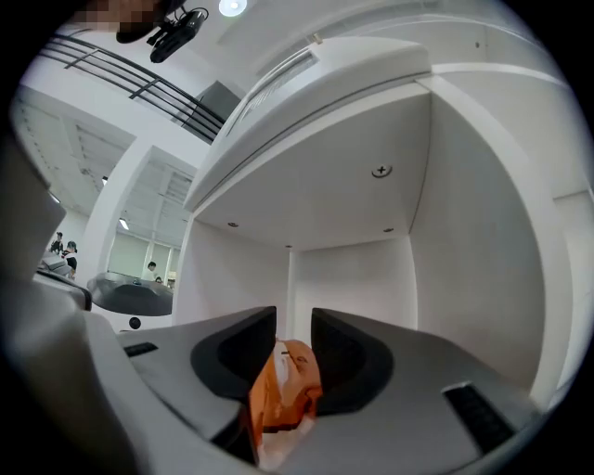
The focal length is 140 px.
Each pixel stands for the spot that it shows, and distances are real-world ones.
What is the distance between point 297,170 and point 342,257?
210mm

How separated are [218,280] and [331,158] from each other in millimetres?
206

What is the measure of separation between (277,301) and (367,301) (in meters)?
0.173

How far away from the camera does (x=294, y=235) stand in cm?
22.3

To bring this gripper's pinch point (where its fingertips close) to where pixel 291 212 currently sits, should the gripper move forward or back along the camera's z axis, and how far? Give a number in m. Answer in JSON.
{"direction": "forward", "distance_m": 0.048}

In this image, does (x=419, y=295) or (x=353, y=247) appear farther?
(x=353, y=247)

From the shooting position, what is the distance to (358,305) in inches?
8.63

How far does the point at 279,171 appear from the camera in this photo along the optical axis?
0.096 meters

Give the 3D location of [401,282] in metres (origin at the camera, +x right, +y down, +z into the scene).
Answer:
(0.165, 0.073, 0.188)

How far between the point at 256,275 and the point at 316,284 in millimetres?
123

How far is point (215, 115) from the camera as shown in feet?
5.445

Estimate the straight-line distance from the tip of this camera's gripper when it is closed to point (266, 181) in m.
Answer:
0.099

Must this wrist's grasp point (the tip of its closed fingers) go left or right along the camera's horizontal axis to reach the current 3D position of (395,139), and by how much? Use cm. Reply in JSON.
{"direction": "right", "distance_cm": 6.3}

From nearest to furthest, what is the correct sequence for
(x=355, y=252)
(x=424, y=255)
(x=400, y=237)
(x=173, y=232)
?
(x=424, y=255) → (x=400, y=237) → (x=355, y=252) → (x=173, y=232)

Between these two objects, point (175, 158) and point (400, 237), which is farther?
point (175, 158)

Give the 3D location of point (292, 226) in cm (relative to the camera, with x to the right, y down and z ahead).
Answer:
(-0.7, -1.4, 19.2)

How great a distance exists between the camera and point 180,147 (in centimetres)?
115.6

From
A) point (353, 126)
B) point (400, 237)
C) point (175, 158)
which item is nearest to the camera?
point (353, 126)

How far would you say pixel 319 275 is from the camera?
0.283 metres

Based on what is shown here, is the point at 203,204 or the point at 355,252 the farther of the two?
the point at 355,252

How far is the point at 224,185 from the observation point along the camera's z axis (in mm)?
124

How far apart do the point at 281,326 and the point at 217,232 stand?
0.759 feet

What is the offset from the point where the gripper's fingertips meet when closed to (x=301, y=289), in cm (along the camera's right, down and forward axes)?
(1.5, 6.5, 19.3)

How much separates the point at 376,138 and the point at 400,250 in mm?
202

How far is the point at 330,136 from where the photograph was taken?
0.222ft

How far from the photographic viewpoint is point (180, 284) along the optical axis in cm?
14.2

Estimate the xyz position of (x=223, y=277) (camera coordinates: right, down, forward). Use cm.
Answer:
(-11.1, 6.1, 19.0)
